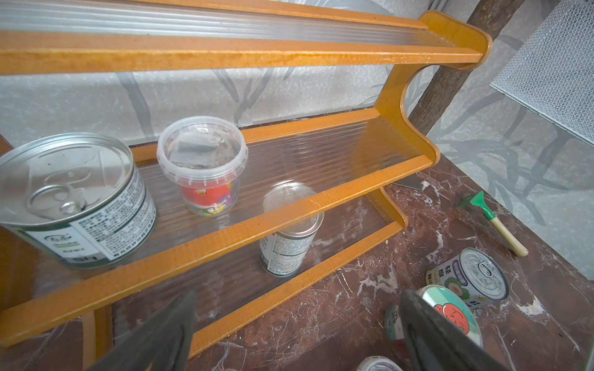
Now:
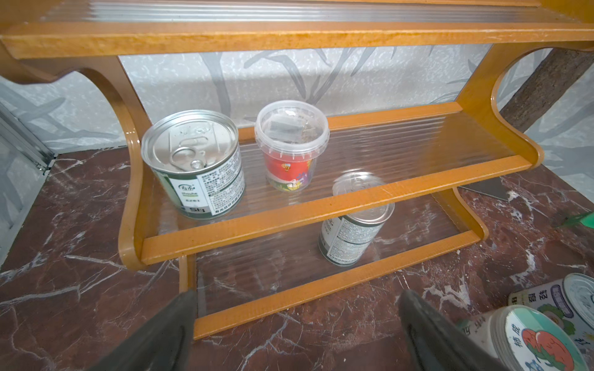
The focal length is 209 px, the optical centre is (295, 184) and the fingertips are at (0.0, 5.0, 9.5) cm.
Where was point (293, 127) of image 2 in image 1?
[207, 147]
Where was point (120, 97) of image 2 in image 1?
out of view
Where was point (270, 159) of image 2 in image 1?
[179, 186]
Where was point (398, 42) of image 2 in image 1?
[299, 63]
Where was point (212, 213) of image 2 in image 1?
[110, 258]
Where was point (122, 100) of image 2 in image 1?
out of view
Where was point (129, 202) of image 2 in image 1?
out of view
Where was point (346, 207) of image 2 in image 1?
[274, 225]
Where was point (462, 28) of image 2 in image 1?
[360, 50]
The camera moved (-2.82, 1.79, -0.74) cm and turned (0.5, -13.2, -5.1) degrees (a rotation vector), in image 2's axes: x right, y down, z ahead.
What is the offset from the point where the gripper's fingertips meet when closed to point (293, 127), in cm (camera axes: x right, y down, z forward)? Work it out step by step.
Same point in image 1: (207, 147)
Lens distortion: small
Without the rotation = (207, 147) rotated by (-0.5, 13.2, 5.1) degrees = (263, 146)
Shift in x = 263 - 293 = -30 px
Pixels from centre = 263 - 295 = -32 px
Depth = (focal length * move right - pixels from centre * move ahead) / shift = (209 * (-2.82) - (-32) * (-0.74)) / (-30) = (-589.38 - 23.68) / (-30) = -613.06 / (-30) = 20.4 cm
Right of the camera ~ -0.2 cm
Down from the camera ~ -5.3 cm
Offset = (right, down, depth) - fingertips = (-0.2, -5.3, 20.4) - (0.0, 5.0, 9.5) = (-0.2, -10.3, 10.9) cm
Is that point where the fingertips would close? no
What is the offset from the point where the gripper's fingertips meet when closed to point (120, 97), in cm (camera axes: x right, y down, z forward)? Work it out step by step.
Same point in image 1: out of view, so can't triangulate
Estimated depth ~ 18.0 cm
Right of the camera ~ -15.1 cm
Down from the camera ~ -7.1 cm
Offset = (right, down, depth) - fingertips = (-15.1, -7.1, 18.0) - (0.0, 5.0, 9.5) = (-15.1, -12.1, 8.5) cm
Is that point where the fingertips would close? no
